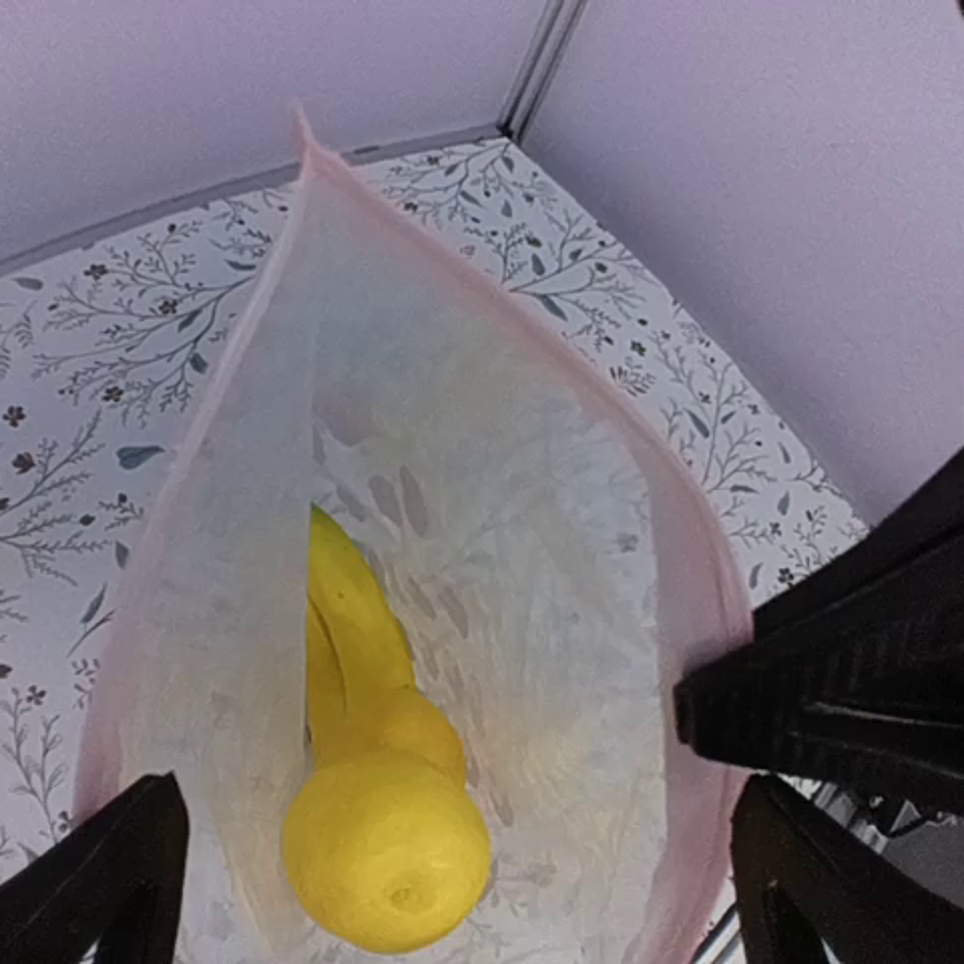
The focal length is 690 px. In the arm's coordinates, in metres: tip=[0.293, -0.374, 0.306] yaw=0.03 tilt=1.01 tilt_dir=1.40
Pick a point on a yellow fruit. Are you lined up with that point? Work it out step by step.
Yellow fruit: pixel (386, 842)
Spot straight below the gripper: (337, 825)
Offset right in the image ≈ 0.016 m
Offset up in the image ≈ -0.004 m
Image right, in the arm's axes = (cos(yaw), sin(yaw)) = (cos(0.03), sin(0.03)) = (1.000, 0.030)
Image up, in the arm's axes = (-sin(yaw), cos(yaw)) = (-0.030, 1.000)
Move = offset right × image right + offset up × image up = 0.016 × (1.000, 0.030) + (-0.004) × (-0.030, 1.000) = (0.016, -0.004) m
New position = tip + move = (0.293, -0.374) + (0.016, -0.004) = (0.309, -0.378) m
Length of the move = √(0.016² + (-0.004)²) = 0.016 m
Lined up (within 0.02 m)? 0.016 < 0.02, so yes
